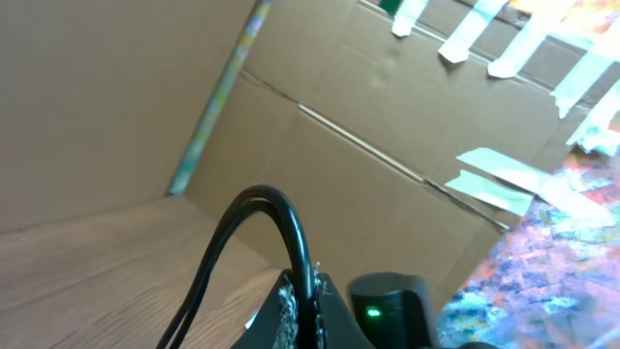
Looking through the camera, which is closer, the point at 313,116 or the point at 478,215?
the point at 478,215

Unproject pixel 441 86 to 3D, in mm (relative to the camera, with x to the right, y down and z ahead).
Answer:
(310, -210, 747)

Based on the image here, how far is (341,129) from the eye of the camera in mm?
831

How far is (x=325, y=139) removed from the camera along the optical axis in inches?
33.36

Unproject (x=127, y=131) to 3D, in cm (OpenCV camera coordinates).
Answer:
(-40.9, -9.7, 69.7)

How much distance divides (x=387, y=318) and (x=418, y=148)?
1.914ft

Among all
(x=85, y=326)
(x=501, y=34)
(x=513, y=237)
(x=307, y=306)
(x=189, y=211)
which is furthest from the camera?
(x=189, y=211)

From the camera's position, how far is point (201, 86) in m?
0.82

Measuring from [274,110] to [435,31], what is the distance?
45.0 centimetres

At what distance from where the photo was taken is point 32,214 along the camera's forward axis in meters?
0.61

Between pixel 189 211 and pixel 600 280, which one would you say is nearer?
pixel 600 280

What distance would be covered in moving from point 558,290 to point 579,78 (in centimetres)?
48.1

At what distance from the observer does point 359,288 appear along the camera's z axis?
0.28 meters

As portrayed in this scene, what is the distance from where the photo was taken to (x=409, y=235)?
2.642ft

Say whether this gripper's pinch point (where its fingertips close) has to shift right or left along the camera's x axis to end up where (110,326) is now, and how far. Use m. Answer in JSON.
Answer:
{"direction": "left", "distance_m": 0.340}

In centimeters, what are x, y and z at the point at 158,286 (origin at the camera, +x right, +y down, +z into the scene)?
(-31.9, 23.3, 65.4)

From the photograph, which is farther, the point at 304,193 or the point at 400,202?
the point at 304,193

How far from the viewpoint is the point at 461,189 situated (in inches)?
29.80

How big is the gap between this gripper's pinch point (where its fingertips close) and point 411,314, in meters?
0.21

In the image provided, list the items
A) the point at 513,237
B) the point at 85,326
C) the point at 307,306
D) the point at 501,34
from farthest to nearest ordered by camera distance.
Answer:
the point at 513,237 > the point at 501,34 > the point at 85,326 > the point at 307,306

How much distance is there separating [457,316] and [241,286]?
0.56 m

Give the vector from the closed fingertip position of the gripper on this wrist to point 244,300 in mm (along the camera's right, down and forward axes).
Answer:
(-156, 263, 650)

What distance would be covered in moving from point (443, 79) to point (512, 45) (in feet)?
0.52

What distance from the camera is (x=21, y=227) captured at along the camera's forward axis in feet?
1.99

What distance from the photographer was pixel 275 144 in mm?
894

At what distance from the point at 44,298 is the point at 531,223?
98.5 centimetres

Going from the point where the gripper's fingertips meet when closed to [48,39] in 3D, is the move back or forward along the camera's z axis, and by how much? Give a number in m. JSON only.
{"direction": "forward", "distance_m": 0.382}
